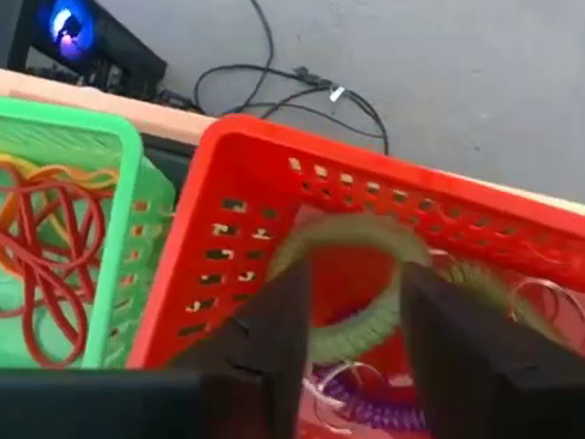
To slide the green basket at (14, 119) toward the centre of the photo, which side of it should you push on, left or right?
1: right
2: left
2: left

Which side of centre would the green basket at (14, 119) appear on in a copy of this photo wrongly mirrored left-to-right once, left or right?
1: right
2: left
1: right

